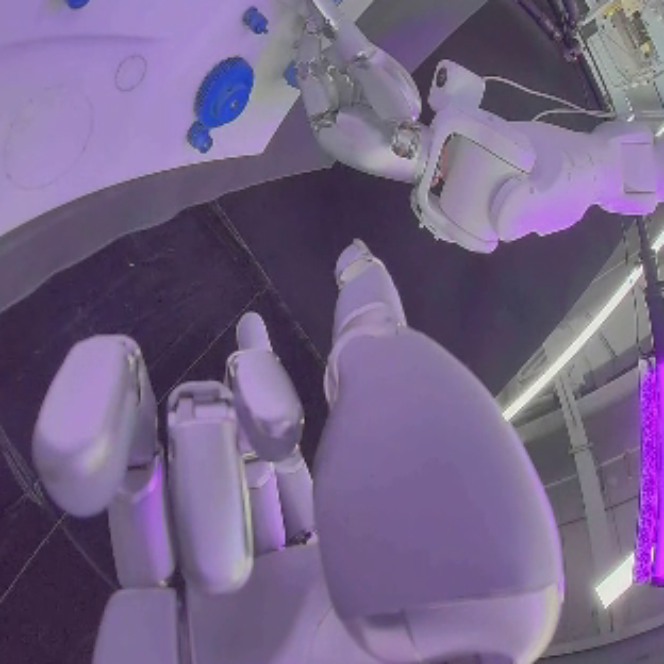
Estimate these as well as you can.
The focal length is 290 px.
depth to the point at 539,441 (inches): 91.1
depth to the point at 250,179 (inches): 18.1
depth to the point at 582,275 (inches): 40.8
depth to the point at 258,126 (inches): 13.5
